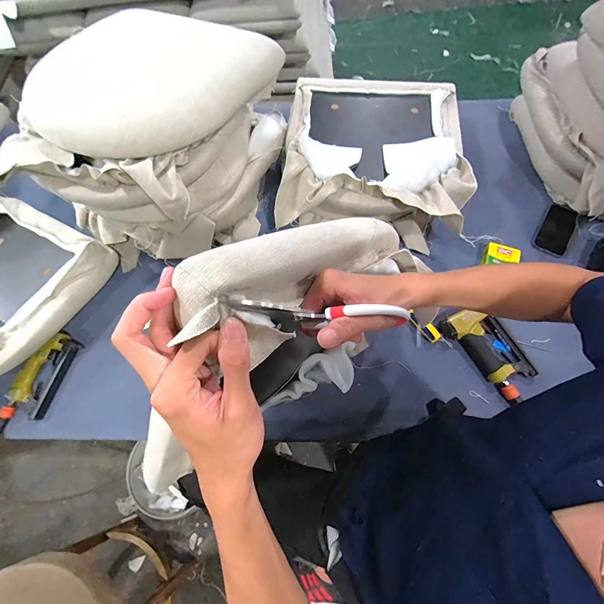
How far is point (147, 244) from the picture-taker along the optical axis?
75.5cm

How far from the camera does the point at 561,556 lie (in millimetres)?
181

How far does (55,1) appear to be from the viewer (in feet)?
3.639

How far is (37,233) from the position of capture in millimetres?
825

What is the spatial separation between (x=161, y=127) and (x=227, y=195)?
219 mm

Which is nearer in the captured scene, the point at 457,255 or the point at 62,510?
the point at 457,255

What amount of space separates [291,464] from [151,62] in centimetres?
92.4

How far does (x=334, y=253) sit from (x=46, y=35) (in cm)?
163.5

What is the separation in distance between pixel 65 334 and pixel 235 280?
751 mm

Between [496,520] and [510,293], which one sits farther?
[510,293]

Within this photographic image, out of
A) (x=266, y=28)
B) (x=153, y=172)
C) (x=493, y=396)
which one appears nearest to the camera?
(x=153, y=172)

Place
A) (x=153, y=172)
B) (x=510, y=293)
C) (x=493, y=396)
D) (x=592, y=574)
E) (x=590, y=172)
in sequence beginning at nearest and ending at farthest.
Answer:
1. (x=592, y=574)
2. (x=510, y=293)
3. (x=153, y=172)
4. (x=493, y=396)
5. (x=590, y=172)

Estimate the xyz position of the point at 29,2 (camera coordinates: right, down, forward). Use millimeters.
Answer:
(-956, -1053, 1097)

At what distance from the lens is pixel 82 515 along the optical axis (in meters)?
1.349

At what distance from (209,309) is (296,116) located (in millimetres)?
837

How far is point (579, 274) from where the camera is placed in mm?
355

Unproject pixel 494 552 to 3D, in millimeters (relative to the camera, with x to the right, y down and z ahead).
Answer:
(135, 175, 218)

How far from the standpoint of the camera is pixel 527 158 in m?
0.937

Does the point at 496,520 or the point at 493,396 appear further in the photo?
the point at 493,396

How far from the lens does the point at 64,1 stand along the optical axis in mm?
1118

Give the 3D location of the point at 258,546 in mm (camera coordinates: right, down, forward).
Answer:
(-34, 192, 244)

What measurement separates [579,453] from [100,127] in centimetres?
76.2

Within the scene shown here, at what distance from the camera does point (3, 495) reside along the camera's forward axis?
1.360 m
